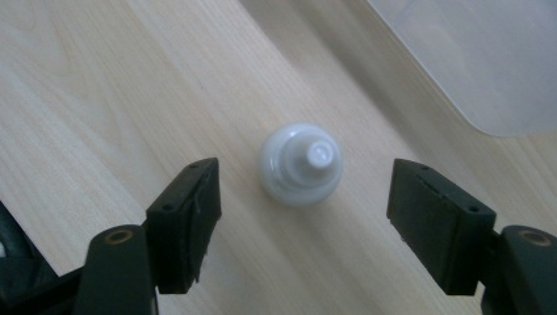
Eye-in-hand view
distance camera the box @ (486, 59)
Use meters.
0.16 meters from the camera.

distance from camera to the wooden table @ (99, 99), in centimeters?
Depth: 15 centimeters.

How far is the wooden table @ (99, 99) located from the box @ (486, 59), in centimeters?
Close to 21 centimeters.

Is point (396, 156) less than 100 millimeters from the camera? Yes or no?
no

